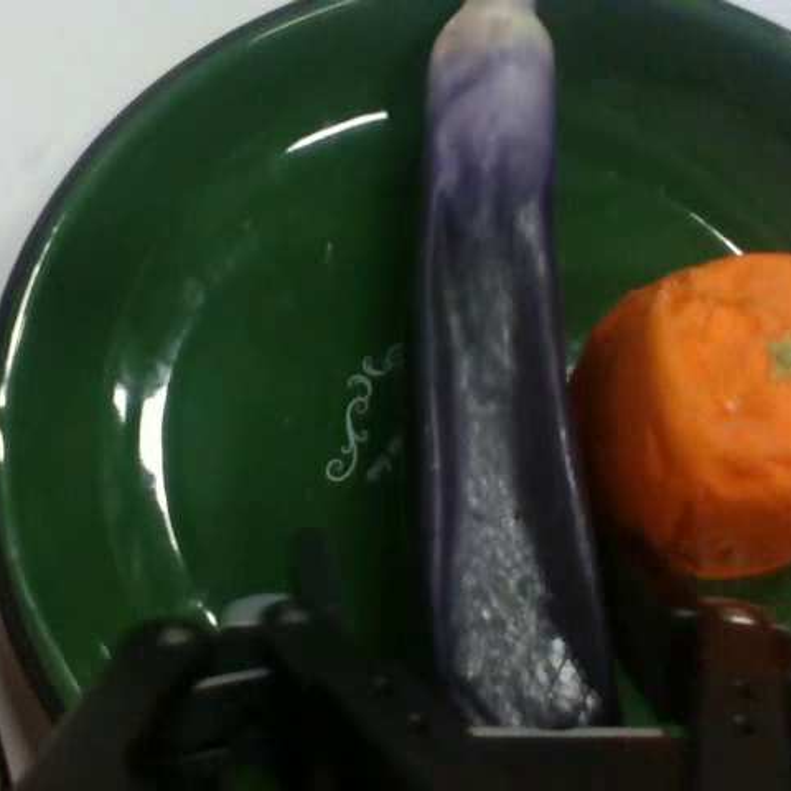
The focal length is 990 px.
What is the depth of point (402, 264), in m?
0.249
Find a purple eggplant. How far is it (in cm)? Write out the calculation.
Position in the image: (508, 539)
Edge pixels: (418, 373), (562, 359)
Size in the image = sqrt((562 - 418)^2 + (373 - 359)^2) = 145 px
True size ≈ 2.9 cm
Distance from the camera = focal length * true size / size in the image = 990 * 2.9 / 145 = 19.8 cm
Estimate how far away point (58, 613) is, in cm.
20.2
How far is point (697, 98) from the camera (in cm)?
24.7
